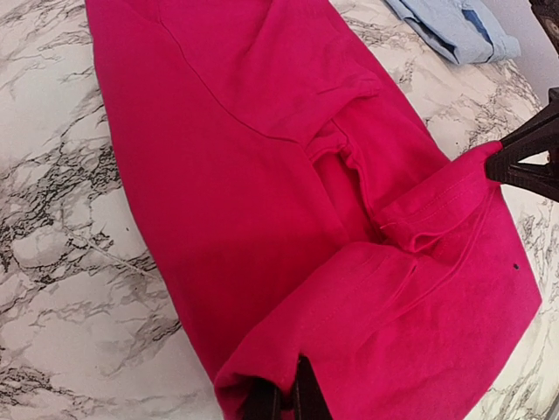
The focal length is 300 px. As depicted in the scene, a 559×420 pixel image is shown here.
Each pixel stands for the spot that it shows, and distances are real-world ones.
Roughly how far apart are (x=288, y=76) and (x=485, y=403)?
304 millimetres

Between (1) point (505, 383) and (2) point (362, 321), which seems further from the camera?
(1) point (505, 383)

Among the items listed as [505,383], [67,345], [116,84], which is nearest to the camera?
[67,345]

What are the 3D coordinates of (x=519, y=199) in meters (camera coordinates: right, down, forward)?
(0.260, -0.019, 0.257)

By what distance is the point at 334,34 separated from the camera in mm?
228

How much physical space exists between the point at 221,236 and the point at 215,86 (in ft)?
0.320

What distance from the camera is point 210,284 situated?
142 mm

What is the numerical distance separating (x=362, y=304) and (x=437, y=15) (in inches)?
14.92

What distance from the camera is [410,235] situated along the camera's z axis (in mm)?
162

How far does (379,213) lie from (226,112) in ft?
0.367

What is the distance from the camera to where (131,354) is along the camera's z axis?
0.419 ft

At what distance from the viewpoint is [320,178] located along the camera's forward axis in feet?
0.575

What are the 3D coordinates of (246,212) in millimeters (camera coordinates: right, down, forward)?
(-20, -2, 156)

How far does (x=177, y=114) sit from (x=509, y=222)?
0.839 feet

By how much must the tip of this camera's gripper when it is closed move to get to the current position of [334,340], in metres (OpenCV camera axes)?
(0.024, 0.009, 0.043)

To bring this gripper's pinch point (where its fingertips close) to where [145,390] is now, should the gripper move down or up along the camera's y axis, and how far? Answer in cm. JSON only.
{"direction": "down", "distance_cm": 3.8}

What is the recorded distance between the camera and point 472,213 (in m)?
0.179

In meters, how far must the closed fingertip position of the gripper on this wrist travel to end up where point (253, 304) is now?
0.055

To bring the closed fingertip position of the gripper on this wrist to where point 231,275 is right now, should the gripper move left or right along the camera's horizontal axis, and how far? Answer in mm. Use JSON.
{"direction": "left", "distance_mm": 28}

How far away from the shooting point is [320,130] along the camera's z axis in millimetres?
180

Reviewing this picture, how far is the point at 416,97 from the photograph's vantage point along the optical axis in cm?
24.7

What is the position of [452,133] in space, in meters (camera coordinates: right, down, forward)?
(0.162, -0.080, 0.247)

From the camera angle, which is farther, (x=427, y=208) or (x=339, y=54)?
(x=339, y=54)

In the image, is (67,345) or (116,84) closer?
(67,345)

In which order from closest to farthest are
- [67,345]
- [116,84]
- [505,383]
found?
[67,345] < [116,84] < [505,383]

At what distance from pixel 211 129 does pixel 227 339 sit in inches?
4.56

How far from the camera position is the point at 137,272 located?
0.142m
